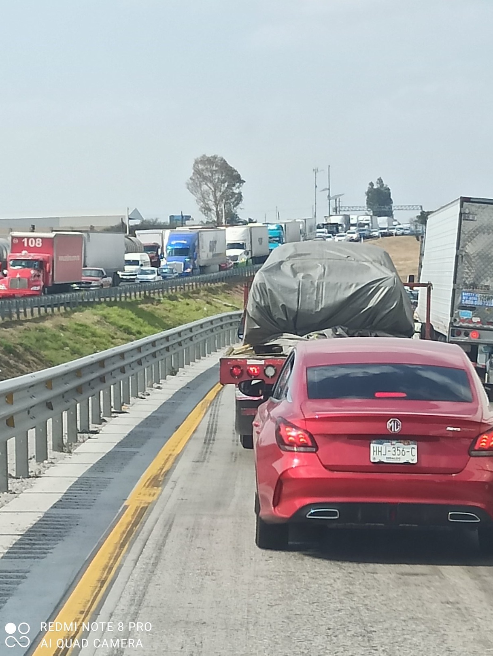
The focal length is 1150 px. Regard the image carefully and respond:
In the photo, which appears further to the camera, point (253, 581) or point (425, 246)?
point (425, 246)

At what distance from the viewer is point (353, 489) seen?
25.5ft

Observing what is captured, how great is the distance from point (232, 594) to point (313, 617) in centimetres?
67

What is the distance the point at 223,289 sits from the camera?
3063 inches

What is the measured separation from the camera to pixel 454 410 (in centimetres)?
798

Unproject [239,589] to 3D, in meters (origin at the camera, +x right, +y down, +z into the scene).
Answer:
(-0.04, 1.65, 7.26)

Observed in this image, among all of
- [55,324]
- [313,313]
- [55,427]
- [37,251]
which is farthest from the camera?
[37,251]

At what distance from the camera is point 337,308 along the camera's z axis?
15.4 metres

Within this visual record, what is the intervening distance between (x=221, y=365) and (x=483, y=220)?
12.2m

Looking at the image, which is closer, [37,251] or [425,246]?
[425,246]

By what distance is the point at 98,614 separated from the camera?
21.8 ft

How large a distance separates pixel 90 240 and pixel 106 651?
64.2m

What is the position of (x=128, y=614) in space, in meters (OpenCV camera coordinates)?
(-0.68, 1.66, 6.62)

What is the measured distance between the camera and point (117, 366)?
16.7m

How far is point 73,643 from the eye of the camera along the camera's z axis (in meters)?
6.12

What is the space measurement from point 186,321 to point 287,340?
150 ft

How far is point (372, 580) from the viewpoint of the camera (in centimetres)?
757

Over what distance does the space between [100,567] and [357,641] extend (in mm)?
2207

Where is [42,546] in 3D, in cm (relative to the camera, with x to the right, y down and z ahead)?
(-148, 158, 829)

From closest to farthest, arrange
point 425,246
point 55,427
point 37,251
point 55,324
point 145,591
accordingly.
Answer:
point 145,591 → point 55,427 → point 425,246 → point 55,324 → point 37,251

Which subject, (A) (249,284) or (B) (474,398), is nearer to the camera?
(B) (474,398)

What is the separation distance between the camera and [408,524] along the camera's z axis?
25.5ft

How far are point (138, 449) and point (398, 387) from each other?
5604 mm
